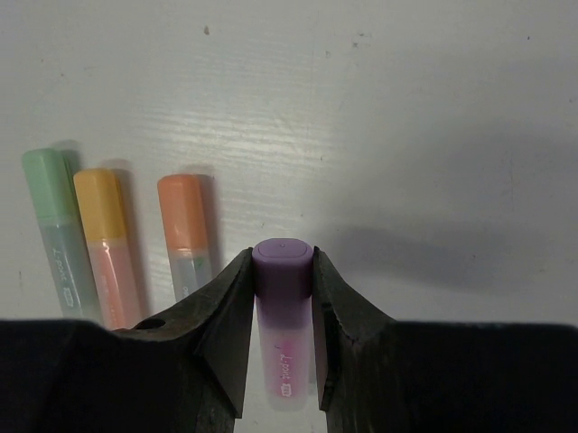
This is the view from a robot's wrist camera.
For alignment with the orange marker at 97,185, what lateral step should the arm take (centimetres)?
Looks like 10.8 cm to the left.

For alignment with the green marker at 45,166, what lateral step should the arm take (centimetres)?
Looks like 14.1 cm to the left.

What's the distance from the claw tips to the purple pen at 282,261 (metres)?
approx 0.016 m

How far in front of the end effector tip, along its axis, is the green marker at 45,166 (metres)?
0.069 m forward.

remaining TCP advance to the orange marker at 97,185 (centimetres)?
Approx. 5.8 cm.

